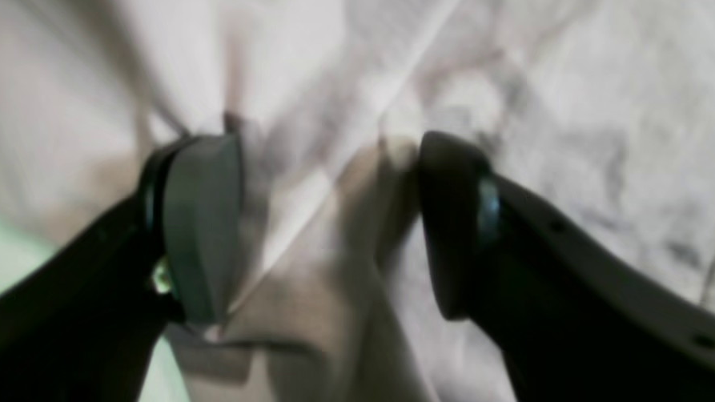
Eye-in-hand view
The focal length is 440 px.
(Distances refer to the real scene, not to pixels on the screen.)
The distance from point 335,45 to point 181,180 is 5 cm.
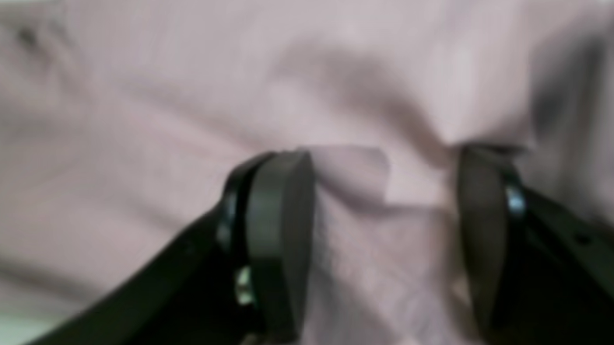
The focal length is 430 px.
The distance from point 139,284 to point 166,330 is 1 cm.
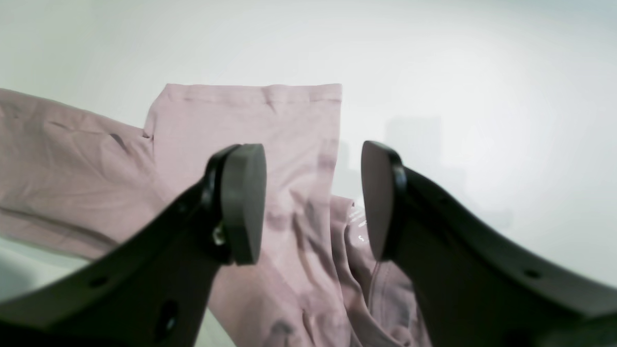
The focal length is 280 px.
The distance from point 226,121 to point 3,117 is 20 cm.
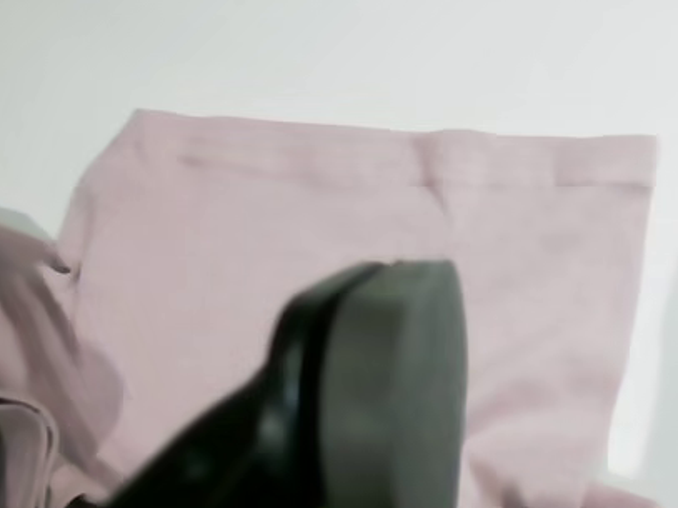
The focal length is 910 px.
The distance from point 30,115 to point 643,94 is 18 cm.
